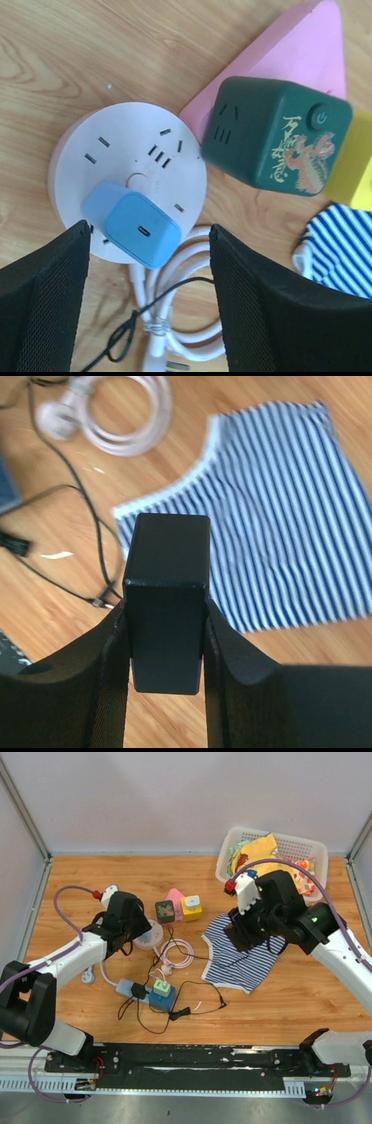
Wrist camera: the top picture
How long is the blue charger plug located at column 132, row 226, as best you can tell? 0.055 meters, roughly.
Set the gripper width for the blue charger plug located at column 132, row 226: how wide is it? My estimate is 0.028 meters.
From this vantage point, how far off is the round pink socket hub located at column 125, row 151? The depth is 0.201 meters.
